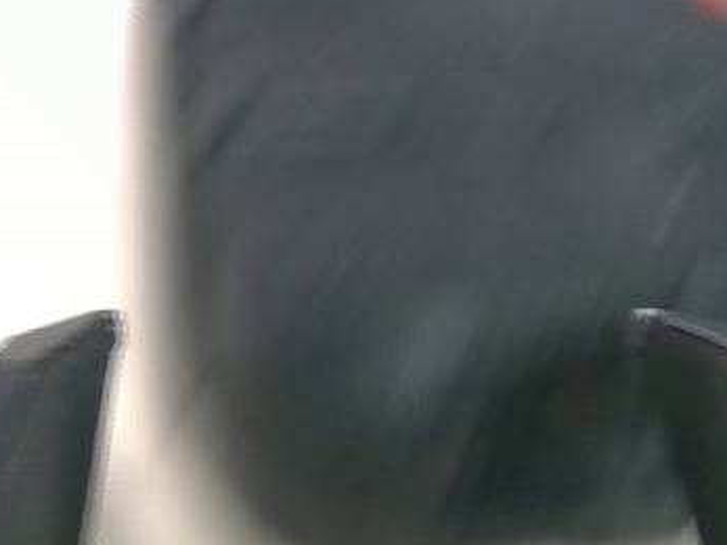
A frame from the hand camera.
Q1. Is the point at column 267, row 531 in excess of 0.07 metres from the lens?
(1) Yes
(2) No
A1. (1)

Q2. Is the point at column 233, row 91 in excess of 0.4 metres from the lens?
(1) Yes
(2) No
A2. (2)

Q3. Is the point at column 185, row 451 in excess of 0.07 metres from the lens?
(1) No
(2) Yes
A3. (2)

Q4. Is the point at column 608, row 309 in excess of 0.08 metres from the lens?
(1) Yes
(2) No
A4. (1)

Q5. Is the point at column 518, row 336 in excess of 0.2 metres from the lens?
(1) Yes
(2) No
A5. (2)

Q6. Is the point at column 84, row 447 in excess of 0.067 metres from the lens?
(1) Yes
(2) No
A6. (1)

